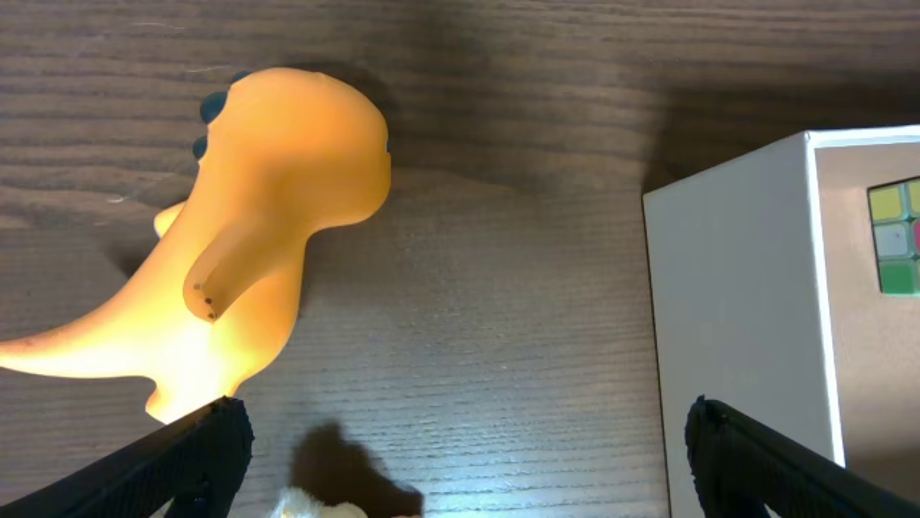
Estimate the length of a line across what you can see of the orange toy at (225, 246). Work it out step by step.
True size ≈ 13.0 cm
Endpoints: (115, 376), (356, 92)
Size in pixels = √((356 − 115)² + (376 − 92)²) = 372 px
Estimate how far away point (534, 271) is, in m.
0.228
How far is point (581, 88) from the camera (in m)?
0.236
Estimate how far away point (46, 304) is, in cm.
20.5
